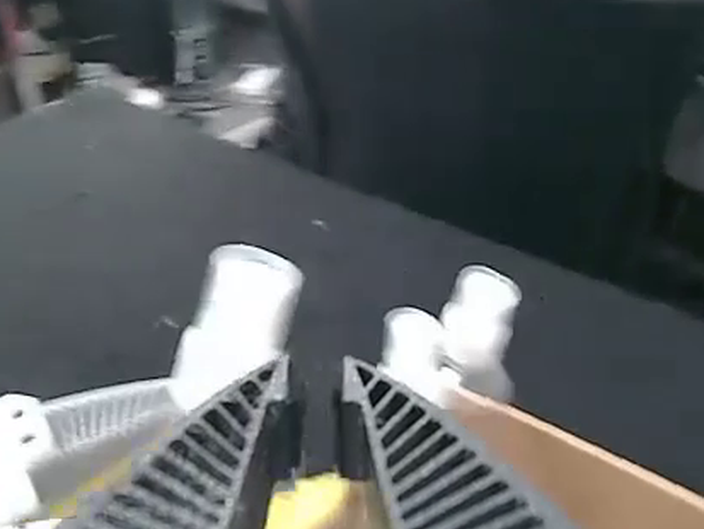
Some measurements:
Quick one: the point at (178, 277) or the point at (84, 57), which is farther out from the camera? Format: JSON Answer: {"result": "point at (84, 57)"}
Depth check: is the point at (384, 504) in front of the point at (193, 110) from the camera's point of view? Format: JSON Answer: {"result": true}
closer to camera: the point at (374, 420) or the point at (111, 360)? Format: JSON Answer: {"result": "point at (374, 420)"}
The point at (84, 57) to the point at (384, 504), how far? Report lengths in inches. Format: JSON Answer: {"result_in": 92.9}
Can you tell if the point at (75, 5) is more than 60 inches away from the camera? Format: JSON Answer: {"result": true}
